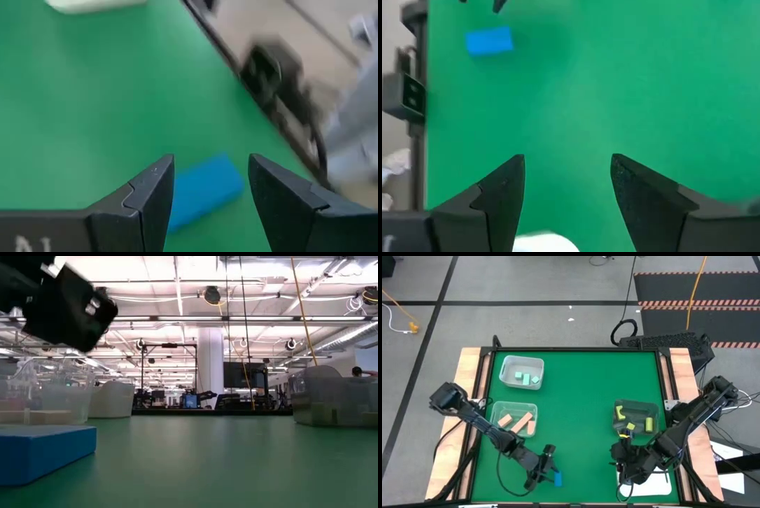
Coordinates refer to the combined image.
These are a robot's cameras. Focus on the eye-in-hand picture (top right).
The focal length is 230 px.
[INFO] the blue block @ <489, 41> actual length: 59 millimetres.
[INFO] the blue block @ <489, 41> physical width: 34 millimetres.
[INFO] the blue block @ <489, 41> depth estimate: 305 millimetres.
